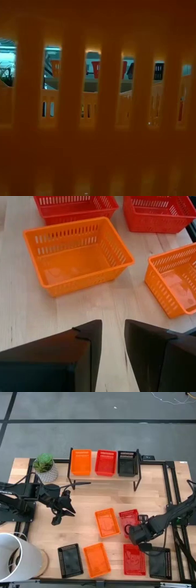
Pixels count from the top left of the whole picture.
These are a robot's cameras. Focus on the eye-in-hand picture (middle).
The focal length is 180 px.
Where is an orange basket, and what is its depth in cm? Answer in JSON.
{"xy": [78, 256], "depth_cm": 35.2}
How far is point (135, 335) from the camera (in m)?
0.087
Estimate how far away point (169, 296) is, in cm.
29.0
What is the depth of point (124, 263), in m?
0.313
